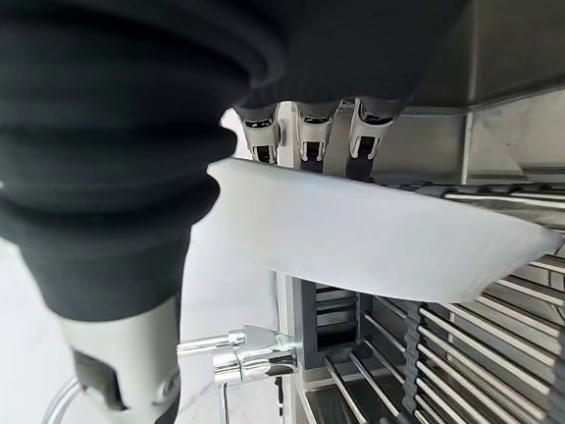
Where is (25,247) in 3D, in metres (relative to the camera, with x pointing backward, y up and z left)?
(-0.050, -0.006, 0.042)

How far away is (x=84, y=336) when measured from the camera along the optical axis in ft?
0.20

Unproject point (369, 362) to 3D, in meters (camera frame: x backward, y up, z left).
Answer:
(-0.352, -0.176, -0.101)

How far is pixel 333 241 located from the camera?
0.12 metres

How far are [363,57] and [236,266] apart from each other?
0.45m

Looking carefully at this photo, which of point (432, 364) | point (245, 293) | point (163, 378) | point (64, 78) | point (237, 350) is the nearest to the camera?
point (64, 78)

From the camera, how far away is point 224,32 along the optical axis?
0.05m

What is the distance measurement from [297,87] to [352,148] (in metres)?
0.10

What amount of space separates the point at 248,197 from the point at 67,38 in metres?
0.09

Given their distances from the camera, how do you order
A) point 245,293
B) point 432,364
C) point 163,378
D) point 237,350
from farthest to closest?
point 245,293 → point 237,350 → point 432,364 → point 163,378

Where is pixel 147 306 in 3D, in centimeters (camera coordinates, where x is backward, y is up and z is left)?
(-6.2, -1.9, 2.8)

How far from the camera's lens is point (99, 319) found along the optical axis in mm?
59

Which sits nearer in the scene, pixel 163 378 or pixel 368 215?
pixel 163 378

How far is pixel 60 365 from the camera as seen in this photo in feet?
1.52

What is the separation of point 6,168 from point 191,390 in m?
0.58

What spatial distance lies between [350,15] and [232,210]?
0.08 m

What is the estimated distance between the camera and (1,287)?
1.392 feet

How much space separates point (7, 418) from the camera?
1.485 feet

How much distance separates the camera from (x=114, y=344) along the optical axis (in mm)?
62

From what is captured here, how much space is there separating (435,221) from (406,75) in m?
0.06

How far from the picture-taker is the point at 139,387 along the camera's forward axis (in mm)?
66

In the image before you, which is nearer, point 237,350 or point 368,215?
point 368,215

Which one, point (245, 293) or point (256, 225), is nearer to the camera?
point (256, 225)
